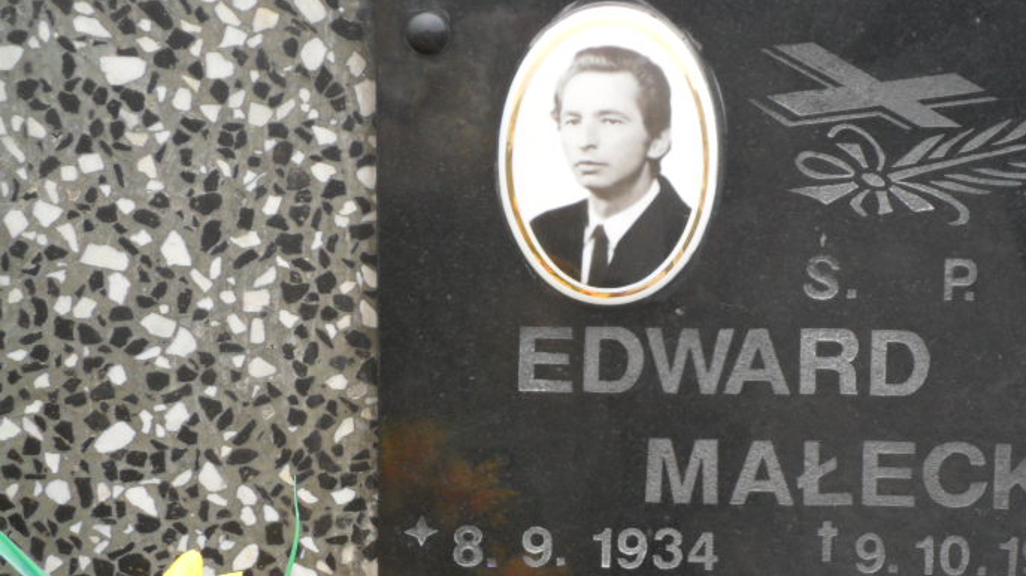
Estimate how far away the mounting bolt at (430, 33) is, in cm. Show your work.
Edge pixels: (427, 9), (427, 56)
Physical size ~ 2.2 cm
Apparent size = 56 - 9 = 47 px
Focal length ~ 4770 px
Depth = focal length * physical size / apparent size = 4770 * 2.2 / 47 = 223.3 cm
